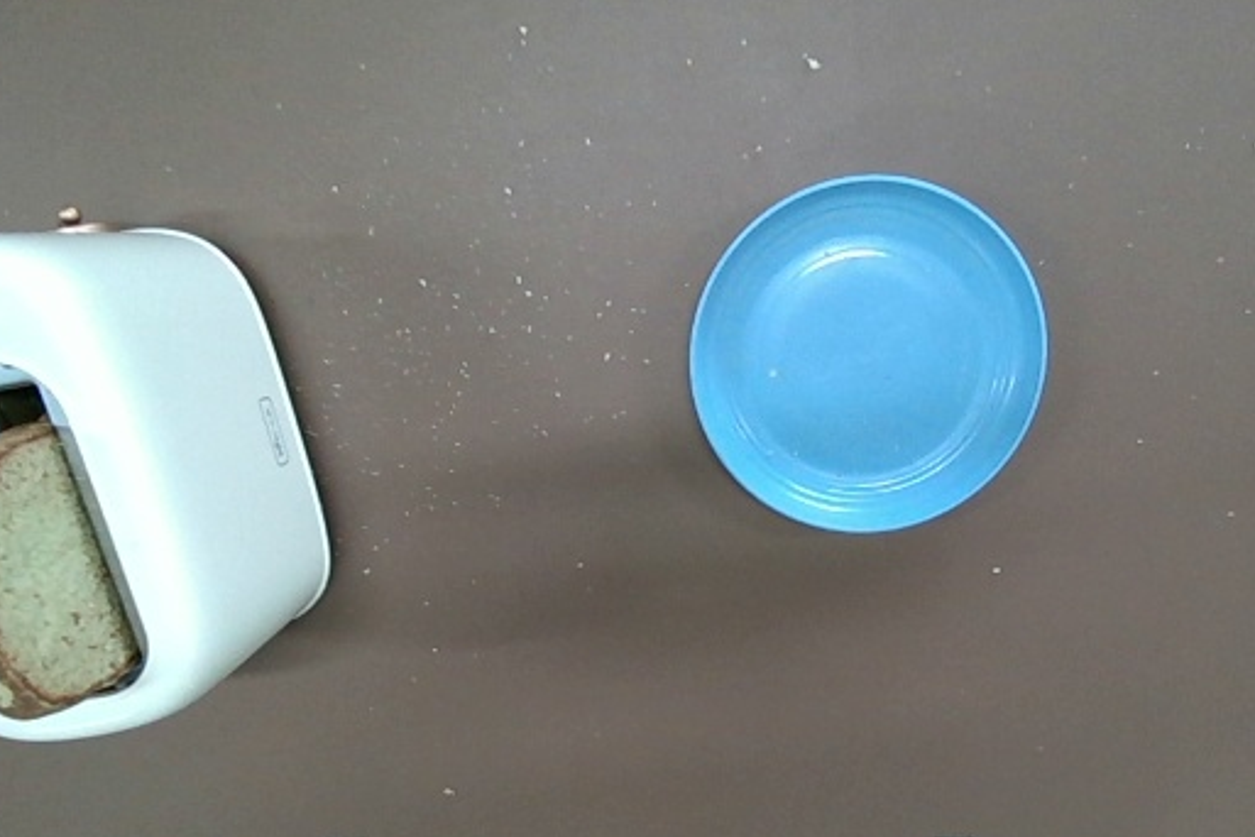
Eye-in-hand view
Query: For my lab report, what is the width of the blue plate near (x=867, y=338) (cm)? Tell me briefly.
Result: Somewhere near 19.7 centimeters.
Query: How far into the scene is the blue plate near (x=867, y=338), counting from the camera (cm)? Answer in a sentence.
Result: The depth is 53.9 centimeters.
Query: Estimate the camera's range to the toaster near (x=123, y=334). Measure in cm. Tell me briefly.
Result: Around 39.8 centimeters.
